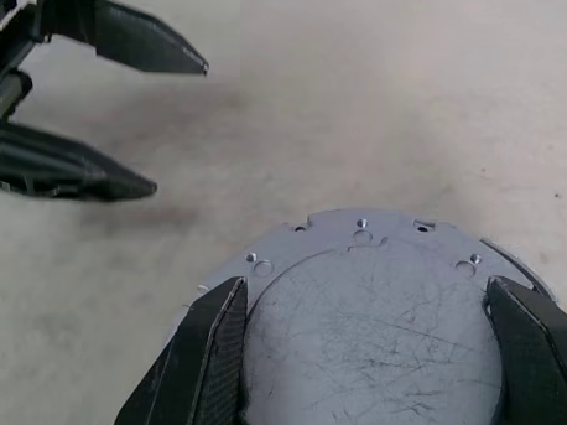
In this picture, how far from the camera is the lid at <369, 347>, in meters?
0.096 meters
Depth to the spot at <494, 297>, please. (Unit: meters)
0.098 meters
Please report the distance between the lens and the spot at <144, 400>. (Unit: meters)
0.070 meters
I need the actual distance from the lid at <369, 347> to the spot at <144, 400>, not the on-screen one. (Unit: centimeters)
4.5 centimeters
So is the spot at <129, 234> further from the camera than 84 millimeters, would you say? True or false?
True
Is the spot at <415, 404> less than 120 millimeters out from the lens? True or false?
True
